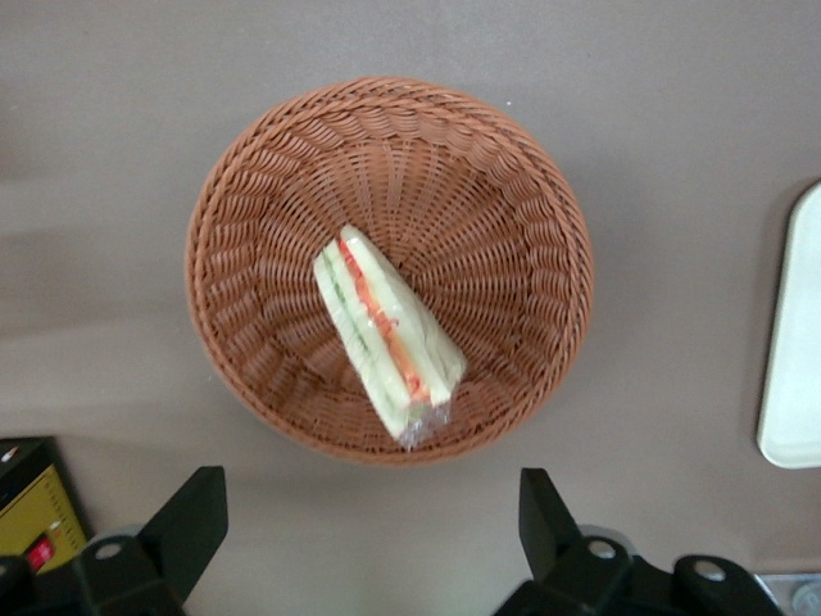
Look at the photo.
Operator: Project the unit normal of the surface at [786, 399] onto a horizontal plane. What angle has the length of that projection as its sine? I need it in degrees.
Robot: Roughly 0°
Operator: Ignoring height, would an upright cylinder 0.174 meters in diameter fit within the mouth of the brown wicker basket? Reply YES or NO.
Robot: YES
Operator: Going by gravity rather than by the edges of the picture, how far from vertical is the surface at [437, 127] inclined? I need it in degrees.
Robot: Roughly 22°
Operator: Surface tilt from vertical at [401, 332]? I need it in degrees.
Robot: Roughly 48°
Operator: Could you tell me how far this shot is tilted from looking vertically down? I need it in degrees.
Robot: Roughly 22°
